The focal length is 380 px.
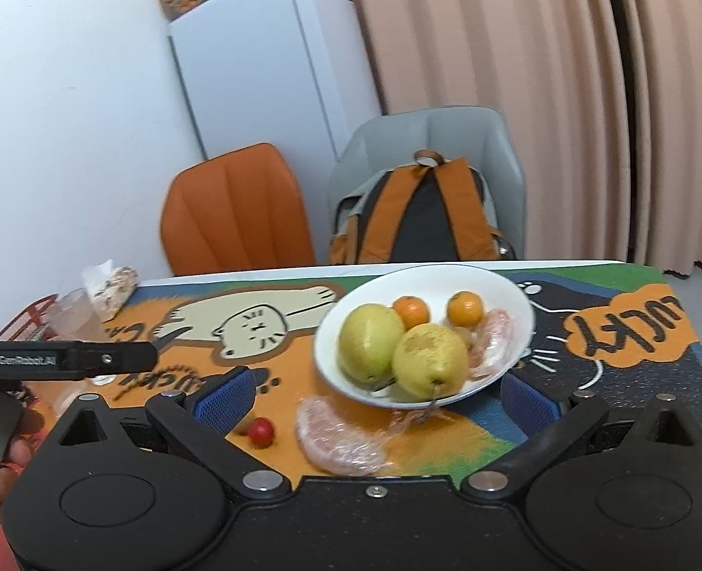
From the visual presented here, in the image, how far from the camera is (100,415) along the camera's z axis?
0.237 ft

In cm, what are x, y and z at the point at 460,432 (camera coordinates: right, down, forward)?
(8.5, 11.7, 28.0)

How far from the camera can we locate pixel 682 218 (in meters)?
1.15

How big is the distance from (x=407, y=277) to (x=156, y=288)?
1.807 feet

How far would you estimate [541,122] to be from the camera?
1.23 m

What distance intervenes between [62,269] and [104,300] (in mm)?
317

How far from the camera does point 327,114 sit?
105.2cm

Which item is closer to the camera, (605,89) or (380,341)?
(380,341)

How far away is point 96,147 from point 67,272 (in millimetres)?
362

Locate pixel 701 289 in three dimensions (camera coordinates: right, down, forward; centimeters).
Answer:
(155.3, 3.1, 117.3)

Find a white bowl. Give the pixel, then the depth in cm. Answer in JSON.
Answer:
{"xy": [520, 314], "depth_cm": 32.9}

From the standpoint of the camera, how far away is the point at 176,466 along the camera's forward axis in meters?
0.06

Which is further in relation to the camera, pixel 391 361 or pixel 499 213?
pixel 499 213

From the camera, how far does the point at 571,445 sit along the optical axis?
0.06m

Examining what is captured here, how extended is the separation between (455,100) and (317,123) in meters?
0.61

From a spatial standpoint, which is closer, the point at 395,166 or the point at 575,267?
the point at 575,267

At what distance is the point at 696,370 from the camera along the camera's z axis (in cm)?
23.1

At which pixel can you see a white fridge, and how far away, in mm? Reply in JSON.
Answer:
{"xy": [273, 57], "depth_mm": 989}

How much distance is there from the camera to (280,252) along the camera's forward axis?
1.17m
